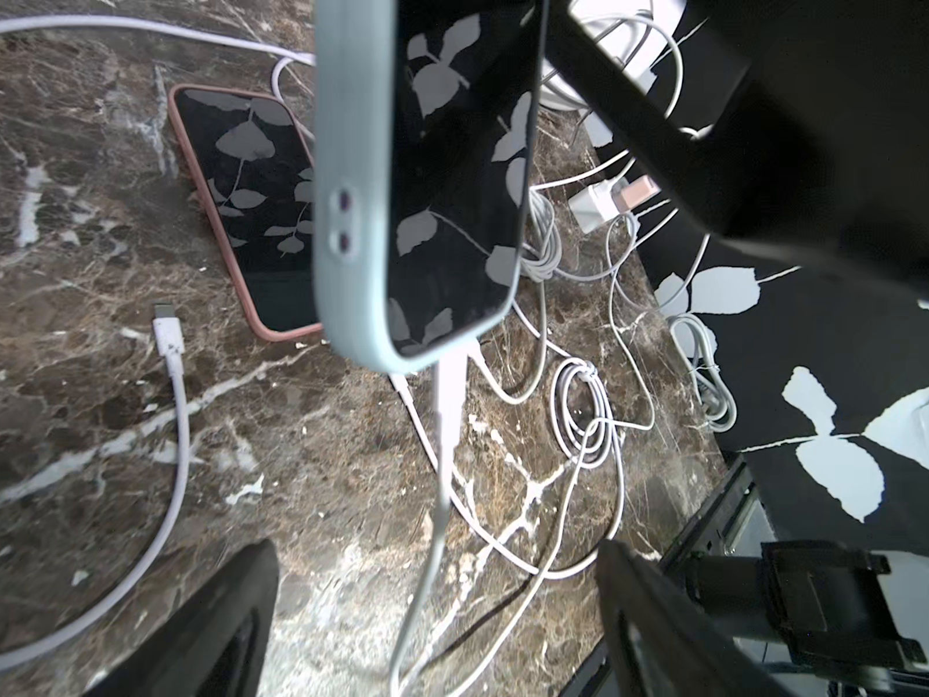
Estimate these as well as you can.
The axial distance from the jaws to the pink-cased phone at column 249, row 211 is 17.1 centimeters.
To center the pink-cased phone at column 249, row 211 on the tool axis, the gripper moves 10.7 centimeters to the left and 4.7 centimeters up.
